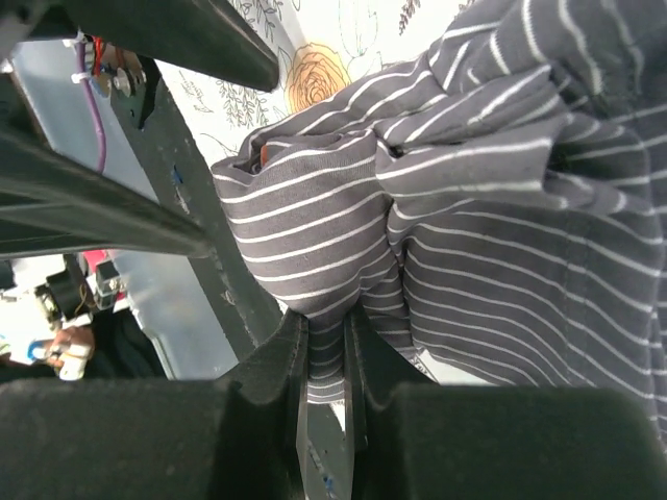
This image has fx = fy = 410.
Of the pair point (533,373) and point (204,326), the one farther out is point (204,326).
Along the camera's viewing axis, point (295,230) is 4.4 inches out.
The real-world distance between point (541,445) and point (533,373) is approximately 3.5 inches.
Given point (48,89) and point (619,236), the farther one from the lens is point (48,89).
From the look of it, point (541,445) is 1.2 inches from the camera.
